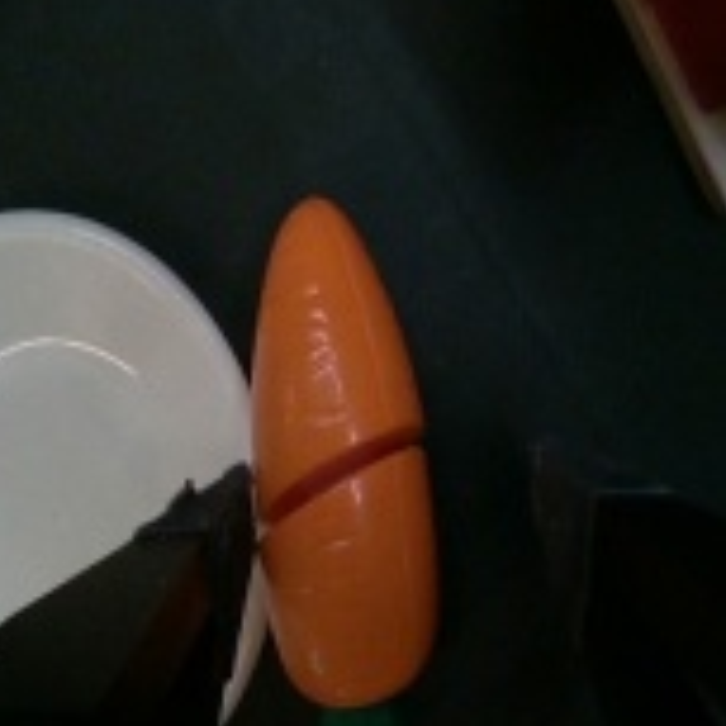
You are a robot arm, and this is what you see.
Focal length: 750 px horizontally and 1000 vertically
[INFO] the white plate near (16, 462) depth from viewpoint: 15.5 cm
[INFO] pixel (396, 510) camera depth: 13.1 cm
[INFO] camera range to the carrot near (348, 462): 13.0 cm
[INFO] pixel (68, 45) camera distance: 15.3 cm
